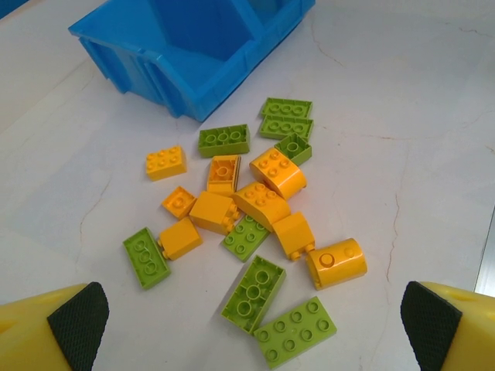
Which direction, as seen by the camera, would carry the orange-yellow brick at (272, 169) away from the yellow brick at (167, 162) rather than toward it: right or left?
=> right
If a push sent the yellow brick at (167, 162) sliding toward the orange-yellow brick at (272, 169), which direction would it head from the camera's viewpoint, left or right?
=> right
